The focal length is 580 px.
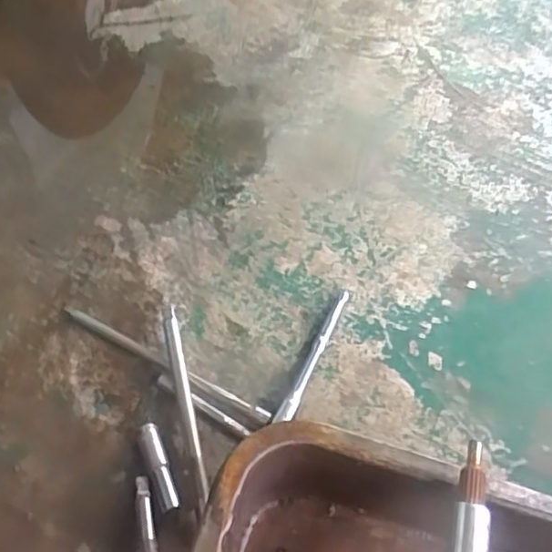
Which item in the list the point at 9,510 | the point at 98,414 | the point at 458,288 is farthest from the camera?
the point at 458,288

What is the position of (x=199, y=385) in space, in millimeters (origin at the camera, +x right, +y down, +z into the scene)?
(-76, 109, 573)

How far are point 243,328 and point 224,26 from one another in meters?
0.615

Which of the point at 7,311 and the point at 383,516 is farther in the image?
the point at 7,311

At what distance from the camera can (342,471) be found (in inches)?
20.50

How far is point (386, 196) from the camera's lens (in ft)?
2.563

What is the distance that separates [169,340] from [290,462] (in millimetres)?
169

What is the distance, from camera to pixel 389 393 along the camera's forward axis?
1.969 ft

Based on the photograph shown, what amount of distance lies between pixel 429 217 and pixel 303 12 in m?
0.517

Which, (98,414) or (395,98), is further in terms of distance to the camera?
(395,98)

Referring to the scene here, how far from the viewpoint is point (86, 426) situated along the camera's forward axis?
1.808 ft

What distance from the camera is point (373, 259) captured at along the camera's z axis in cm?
71.1

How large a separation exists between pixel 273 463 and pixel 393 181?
0.444 m

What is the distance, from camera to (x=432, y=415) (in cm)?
59.2

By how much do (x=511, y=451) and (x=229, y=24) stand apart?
81.3 cm

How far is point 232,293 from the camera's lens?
65.8 cm

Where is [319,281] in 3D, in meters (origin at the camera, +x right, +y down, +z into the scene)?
(0.051, 0.007, 0.681)

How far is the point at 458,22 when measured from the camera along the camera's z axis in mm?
1086

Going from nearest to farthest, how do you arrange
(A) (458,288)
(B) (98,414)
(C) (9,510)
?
(C) (9,510) < (B) (98,414) < (A) (458,288)

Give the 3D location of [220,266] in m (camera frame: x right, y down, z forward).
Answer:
(-0.065, -0.011, 0.682)

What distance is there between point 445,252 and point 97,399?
44.8 centimetres

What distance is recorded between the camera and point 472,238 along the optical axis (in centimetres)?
74.7
